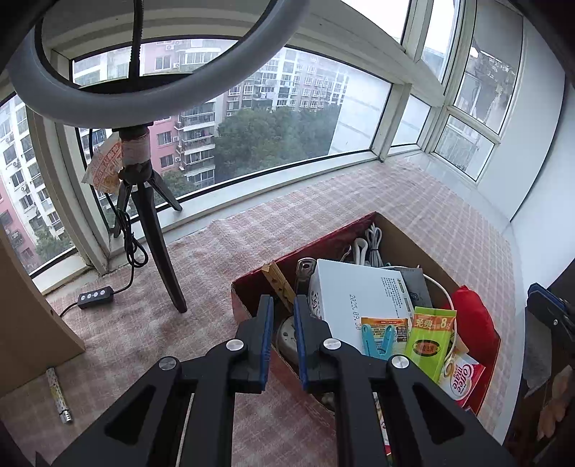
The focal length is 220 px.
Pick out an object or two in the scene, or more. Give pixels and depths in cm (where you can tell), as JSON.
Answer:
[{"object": "tripod", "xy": [158, 234], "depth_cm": 20.9}, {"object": "small spotted tube", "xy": [59, 399]}, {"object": "green sachet", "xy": [429, 341], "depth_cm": 15.3}, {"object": "cardboard box", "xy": [306, 248], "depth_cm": 24.1}, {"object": "teal peg", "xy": [367, 340], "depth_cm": 16.5}, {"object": "wooden board", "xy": [32, 316]}]

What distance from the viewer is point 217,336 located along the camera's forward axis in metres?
0.243

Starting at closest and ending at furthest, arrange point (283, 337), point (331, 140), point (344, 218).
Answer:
point (283, 337) < point (344, 218) < point (331, 140)

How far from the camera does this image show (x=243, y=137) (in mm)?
385

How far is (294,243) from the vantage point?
371 millimetres

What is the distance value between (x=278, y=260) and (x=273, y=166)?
0.331 m

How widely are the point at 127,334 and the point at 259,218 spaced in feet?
0.957

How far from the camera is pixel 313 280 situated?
8.71 inches

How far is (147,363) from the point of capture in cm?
19.7

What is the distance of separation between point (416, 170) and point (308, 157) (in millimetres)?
559

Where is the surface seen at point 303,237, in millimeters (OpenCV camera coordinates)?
(35, -11, 384)

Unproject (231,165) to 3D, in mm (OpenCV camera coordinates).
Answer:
(-104, -156, 411)

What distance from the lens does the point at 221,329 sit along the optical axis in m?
0.250

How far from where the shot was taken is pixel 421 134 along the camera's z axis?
3.465 feet

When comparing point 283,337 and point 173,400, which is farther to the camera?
point 283,337

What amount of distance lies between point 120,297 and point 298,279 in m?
0.250

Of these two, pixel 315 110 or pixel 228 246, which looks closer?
pixel 228 246

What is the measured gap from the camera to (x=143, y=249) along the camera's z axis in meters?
0.225
